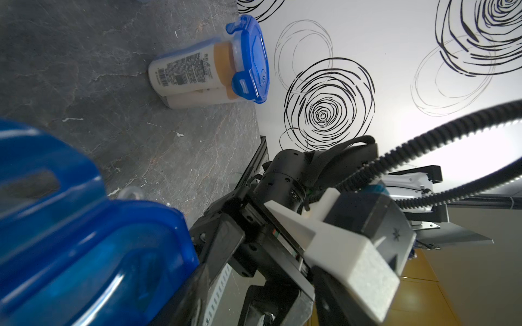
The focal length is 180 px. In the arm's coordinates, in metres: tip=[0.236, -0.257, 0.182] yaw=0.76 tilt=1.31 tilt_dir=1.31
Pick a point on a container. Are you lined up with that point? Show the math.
Container: at (216, 71)
Going straight down, the gripper lands at: (50, 236)
Offset right in the picture ~ 0.087 m
Offset up in the picture ~ 0.159 m
Picture right, in the arm's axes = (cos(yaw), sin(yaw)) = (cos(0.76), sin(0.76)) = (0.725, 0.689)
Picture up, in the arm's axes = (-sin(yaw), cos(yaw)) = (-0.689, 0.725)
Move = offset right * picture right + offset up * picture up = 0.087 * (0.725, 0.689) + 0.159 * (-0.689, 0.725) = (-0.046, 0.175) m
New position = tip + move = (0.236, -0.257) + (-0.046, 0.175) = (0.190, -0.082) m
Length of the move = sqrt((-0.046)**2 + 0.175**2) = 0.181 m
Lined up (within 0.02 m)? 0.181 >= 0.02, so no
